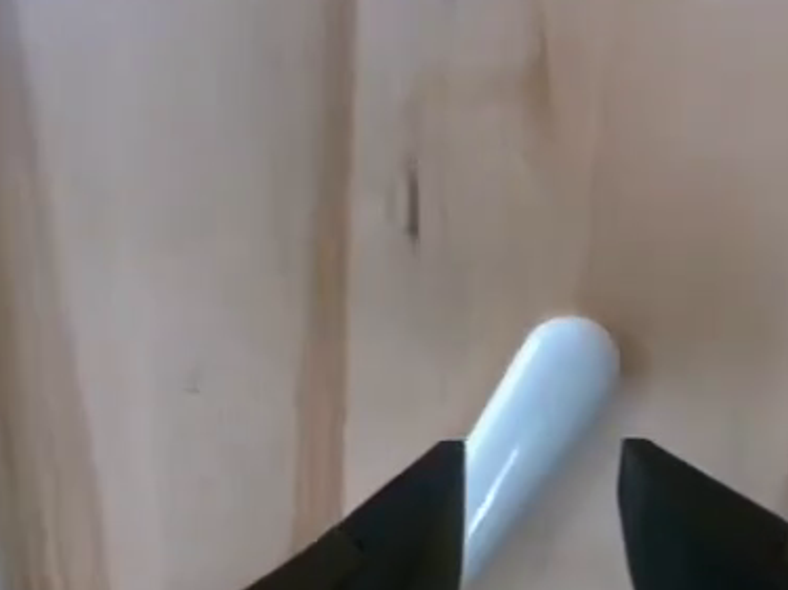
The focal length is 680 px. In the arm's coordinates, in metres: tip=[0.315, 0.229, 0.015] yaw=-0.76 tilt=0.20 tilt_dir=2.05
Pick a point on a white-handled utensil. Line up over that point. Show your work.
White-handled utensil: pixel (528, 420)
Where the gripper would land: (559, 444)
Gap right in the image ≈ -0.006 m
Gap up in the image ≈ 0.004 m
Image right, in the arm's axes = (cos(yaw), sin(yaw)) = (cos(-0.76), sin(-0.76)) = (0.725, -0.689)
Image up, in the arm's axes = (-sin(yaw), cos(yaw)) = (0.689, 0.725)
Move = gap right × image right + gap up × image up = -0.006 × (0.725, -0.689) + 0.004 × (0.689, 0.725) = (-0.002, 0.007) m
Target = tip + move = (0.315, 0.229) + (-0.002, 0.007) = (0.313, 0.236) m
Distance to move = √((-0.002)² + 0.007²) = 0.007 m
Already lined up (within 0.02 m)? 0.007 < 0.02, so yes
